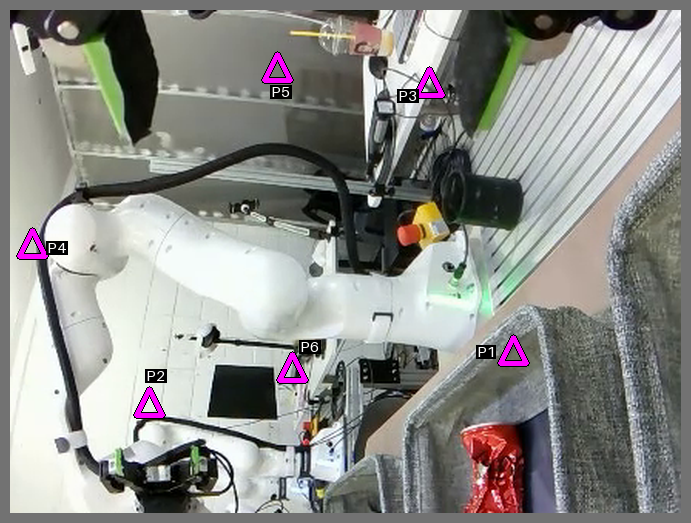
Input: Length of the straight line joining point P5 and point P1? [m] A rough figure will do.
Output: 2.9 m
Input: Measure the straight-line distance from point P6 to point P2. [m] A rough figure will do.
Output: 1.0 m
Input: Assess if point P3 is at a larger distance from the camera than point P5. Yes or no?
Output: no
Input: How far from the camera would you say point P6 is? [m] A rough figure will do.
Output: 3.0 m
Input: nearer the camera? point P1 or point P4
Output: point P1
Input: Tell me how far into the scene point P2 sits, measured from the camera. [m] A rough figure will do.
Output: 3.3 m
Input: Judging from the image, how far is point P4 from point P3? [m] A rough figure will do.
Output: 3.1 m
